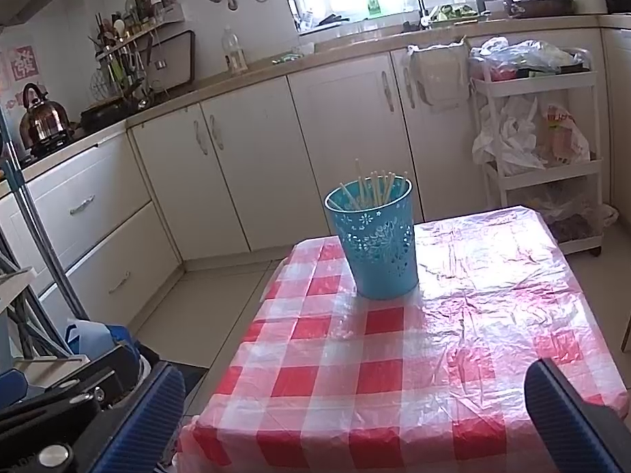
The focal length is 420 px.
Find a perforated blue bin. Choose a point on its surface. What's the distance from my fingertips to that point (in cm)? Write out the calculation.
Where the fingertips would meet: at (358, 364), depth ~ 12.9 cm
Perforated blue bin: at (376, 237), depth ~ 59.1 cm
Forward = object depth - fingertip depth = 59.1 - 12.9 = 46.2 cm
Right of the fingertips ~ 3.0 cm
Down from the fingertips ~ -5.2 cm
Straight-line distance = sqrt(forward**2 + right**2 + down**2) = sqrt(46.2**2 + 3.0**2 + (-5.2)**2) = 46.6 cm
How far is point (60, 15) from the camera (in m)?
1.600
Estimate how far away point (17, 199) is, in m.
0.774
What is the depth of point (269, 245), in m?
1.762
